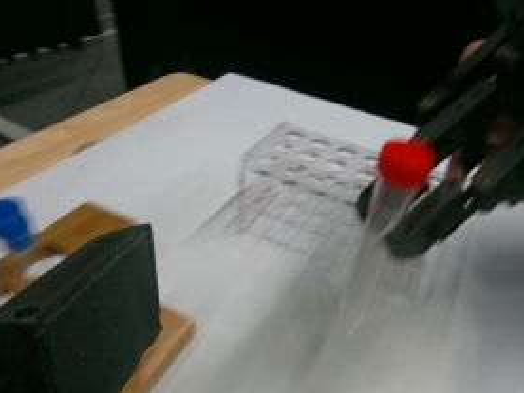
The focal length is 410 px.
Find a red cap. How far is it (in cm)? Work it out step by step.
Pixel: (407, 160)
Opposite edges: (378, 158), (432, 170)
Size in pixels = √((432 − 378)² + (170 − 158)²) = 55 px
True size ≈ 2.1 cm
Distance = focal length × true size / size in pixels = 410 × 2.1 / 55 = 15.7 cm
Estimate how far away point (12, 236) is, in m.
0.171
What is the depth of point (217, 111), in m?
0.524
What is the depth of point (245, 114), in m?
0.524
